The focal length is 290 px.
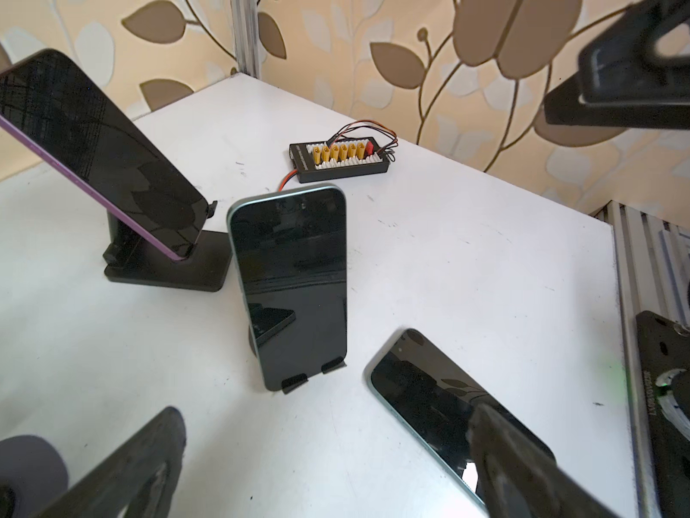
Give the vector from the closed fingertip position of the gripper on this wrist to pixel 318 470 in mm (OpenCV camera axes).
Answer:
(-14, 96, 119)

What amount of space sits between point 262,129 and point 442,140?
1.082ft

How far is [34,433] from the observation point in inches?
7.78

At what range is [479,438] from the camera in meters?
0.091

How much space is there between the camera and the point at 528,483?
7.0 cm

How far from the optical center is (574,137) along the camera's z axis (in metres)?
0.460

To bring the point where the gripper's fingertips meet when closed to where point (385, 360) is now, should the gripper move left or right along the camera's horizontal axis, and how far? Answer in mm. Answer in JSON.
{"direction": "right", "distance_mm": 41}

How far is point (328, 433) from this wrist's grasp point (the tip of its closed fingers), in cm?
15.5

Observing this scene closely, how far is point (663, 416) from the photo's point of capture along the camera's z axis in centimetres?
26.7

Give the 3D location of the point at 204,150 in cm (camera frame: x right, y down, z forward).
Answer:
(-21.2, -15.2, 42.0)

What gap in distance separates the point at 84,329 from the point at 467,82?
0.590 metres

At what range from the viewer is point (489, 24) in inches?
16.80

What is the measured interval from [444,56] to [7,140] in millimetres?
630

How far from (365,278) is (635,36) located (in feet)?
0.845

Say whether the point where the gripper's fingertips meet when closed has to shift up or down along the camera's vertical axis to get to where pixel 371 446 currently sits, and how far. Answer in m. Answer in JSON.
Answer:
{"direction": "down", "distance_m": 0.086}

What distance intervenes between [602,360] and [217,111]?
61.5 centimetres

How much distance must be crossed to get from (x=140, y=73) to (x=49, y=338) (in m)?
0.416

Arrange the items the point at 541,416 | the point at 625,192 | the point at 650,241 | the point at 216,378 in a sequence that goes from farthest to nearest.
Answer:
the point at 625,192
the point at 650,241
the point at 541,416
the point at 216,378

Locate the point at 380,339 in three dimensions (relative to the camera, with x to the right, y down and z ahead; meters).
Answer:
(0.033, 0.073, 0.282)

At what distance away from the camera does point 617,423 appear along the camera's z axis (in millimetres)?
268

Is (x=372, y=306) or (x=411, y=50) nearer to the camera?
(x=372, y=306)

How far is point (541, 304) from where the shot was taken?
336mm

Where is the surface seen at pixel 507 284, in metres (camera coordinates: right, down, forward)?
(0.187, 0.027, 0.346)

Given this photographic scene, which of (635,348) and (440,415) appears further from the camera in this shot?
(635,348)

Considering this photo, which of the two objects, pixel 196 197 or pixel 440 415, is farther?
pixel 196 197

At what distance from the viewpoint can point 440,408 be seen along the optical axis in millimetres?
246

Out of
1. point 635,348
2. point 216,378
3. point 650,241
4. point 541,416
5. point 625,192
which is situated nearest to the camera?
point 216,378
